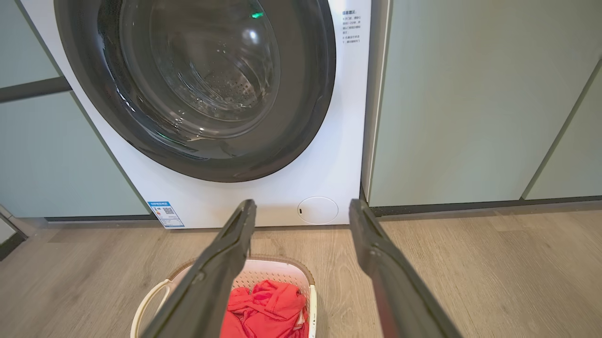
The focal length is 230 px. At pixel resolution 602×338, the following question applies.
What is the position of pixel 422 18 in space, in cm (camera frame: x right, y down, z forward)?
(21.2, -25.7, 39.0)

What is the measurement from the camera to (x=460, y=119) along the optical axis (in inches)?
19.43

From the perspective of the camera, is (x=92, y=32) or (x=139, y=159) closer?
(x=92, y=32)

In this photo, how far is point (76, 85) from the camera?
0.46 meters

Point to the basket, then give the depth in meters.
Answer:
[277,270], 0.476 meters

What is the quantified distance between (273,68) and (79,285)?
0.80 m

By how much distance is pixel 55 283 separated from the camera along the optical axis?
646mm

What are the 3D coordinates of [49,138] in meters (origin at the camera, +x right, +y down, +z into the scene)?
(-0.628, -0.073, 0.558)

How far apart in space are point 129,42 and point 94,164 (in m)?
0.37

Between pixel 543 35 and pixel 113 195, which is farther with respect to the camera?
pixel 113 195

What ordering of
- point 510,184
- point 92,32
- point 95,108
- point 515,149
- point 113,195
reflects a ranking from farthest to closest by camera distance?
point 113,195, point 510,184, point 515,149, point 95,108, point 92,32

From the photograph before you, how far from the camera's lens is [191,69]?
463 millimetres

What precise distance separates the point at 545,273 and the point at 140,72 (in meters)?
1.01

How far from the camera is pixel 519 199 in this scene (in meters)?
0.62

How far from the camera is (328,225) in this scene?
71.5cm

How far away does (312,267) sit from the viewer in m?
0.61

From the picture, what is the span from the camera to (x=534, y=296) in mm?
482

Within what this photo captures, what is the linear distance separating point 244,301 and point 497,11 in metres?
0.71
